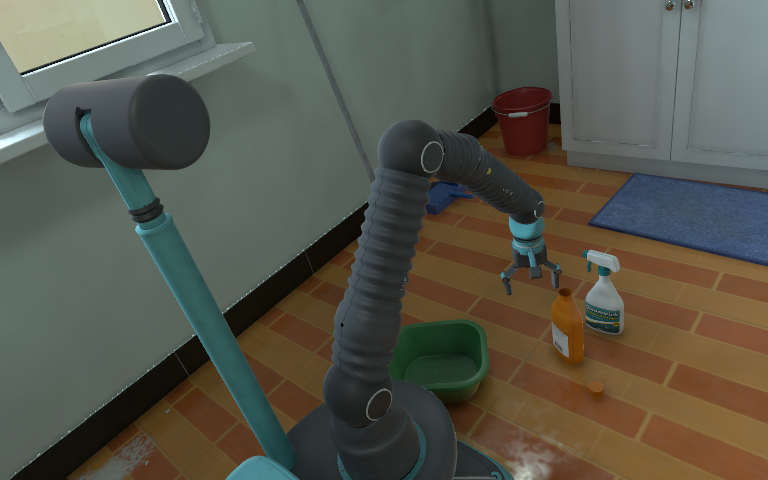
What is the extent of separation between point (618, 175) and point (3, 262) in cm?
220.9

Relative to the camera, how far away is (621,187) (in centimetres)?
213.9

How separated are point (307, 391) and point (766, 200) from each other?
1.739 m

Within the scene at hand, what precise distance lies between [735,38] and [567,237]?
0.839 metres

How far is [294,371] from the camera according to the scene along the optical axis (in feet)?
5.602

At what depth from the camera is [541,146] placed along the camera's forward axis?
8.419 feet

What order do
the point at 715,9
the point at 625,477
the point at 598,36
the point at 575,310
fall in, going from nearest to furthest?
the point at 625,477 < the point at 575,310 < the point at 715,9 < the point at 598,36

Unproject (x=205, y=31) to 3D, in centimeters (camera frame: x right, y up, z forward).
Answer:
(-52.4, 61.2, 152.7)

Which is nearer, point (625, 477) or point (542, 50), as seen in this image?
point (625, 477)

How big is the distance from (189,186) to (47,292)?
0.498m

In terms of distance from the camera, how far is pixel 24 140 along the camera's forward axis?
1.126 metres

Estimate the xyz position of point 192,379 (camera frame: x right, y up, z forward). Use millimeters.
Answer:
(-658, -479, 1789)

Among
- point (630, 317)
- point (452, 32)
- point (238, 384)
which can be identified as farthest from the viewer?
point (452, 32)

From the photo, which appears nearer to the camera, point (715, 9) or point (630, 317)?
point (630, 317)

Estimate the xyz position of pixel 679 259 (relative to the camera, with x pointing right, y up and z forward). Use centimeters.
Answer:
(98.2, -6.5, 172.9)

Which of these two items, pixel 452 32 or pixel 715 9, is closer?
pixel 715 9

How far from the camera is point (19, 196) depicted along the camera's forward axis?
132.7 cm

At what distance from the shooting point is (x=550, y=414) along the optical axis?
1.360 m

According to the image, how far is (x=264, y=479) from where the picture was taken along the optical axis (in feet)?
2.641

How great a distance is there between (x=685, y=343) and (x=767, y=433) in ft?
0.990

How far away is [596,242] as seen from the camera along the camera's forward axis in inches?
74.88

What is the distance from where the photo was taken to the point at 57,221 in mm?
1404

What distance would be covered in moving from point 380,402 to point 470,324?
727 millimetres
